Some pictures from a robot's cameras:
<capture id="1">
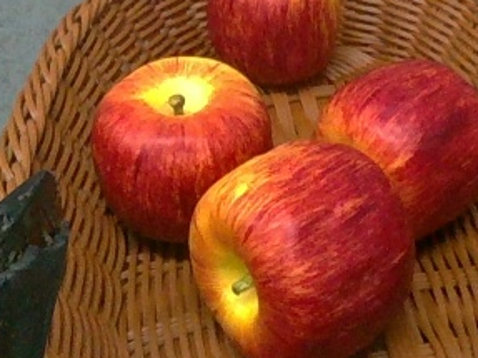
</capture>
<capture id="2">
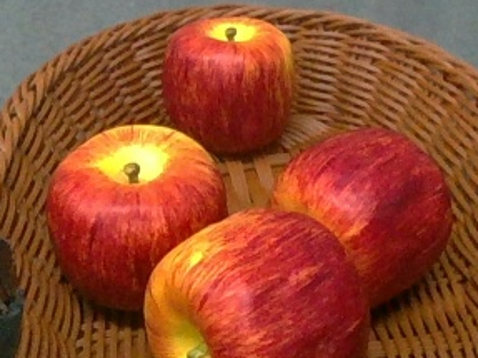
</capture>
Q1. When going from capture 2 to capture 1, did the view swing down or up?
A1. Down

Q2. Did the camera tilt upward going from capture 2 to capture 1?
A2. No

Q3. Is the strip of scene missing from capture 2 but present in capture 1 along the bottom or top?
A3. Bottom

